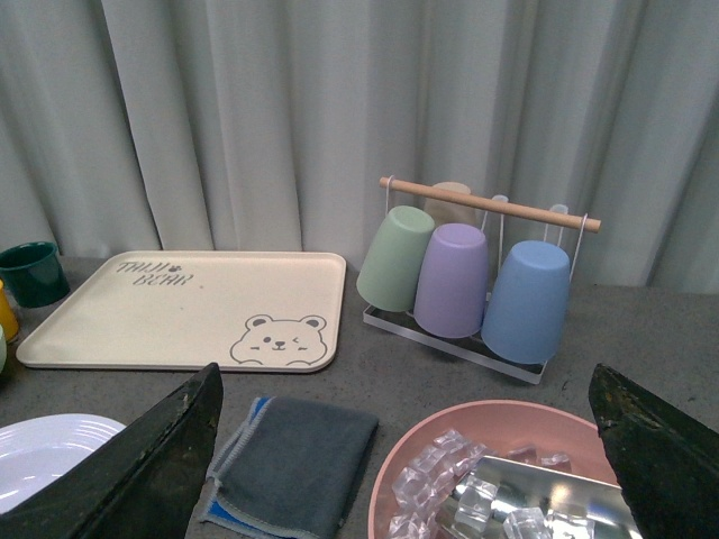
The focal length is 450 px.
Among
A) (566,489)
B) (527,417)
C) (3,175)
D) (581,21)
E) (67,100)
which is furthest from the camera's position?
(3,175)

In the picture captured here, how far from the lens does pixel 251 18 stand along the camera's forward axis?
1.717 feet

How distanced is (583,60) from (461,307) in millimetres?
350

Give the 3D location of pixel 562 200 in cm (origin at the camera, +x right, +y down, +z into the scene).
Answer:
(28.1, -10.4, 61.9)

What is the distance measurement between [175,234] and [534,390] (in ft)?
1.85

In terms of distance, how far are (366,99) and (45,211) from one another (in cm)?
55.9

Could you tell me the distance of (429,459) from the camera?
31.3 cm

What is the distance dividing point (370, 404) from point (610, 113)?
0.50 meters

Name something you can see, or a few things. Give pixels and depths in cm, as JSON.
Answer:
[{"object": "pink bowl", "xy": [392, 473], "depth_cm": 29.7}]

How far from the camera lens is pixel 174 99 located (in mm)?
587

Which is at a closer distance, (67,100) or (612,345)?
(612,345)

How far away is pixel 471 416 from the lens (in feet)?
1.09

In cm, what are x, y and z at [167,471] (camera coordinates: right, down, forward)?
(-3.3, 3.4, 7.6)

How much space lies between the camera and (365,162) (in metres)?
0.61

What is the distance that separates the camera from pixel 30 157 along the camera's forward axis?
26.45 inches

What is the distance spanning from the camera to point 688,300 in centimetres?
63.8

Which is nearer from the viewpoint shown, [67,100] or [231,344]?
[231,344]

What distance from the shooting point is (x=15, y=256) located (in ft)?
2.09
